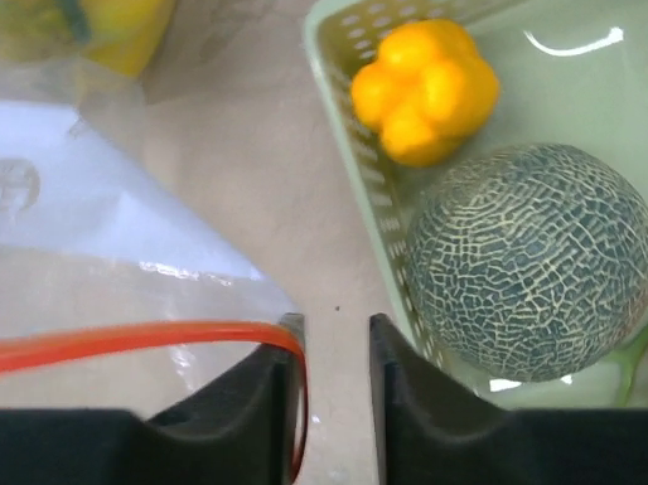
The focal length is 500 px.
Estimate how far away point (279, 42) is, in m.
0.338
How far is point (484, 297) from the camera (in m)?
0.209
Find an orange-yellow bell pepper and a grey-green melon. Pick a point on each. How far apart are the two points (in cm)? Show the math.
Orange-yellow bell pepper: at (428, 92), depth ≈ 23.7 cm
Grey-green melon: at (535, 246), depth ≈ 19.8 cm
Gap across the image ≈ 8.4 cm
Depth gap = 23.7 - 19.8 = 3.9 cm
Straight-line distance = √(gap across the image² + depth gap²) = √(8.4² + 3.9²) = 9.3 cm
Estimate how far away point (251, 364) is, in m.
0.104
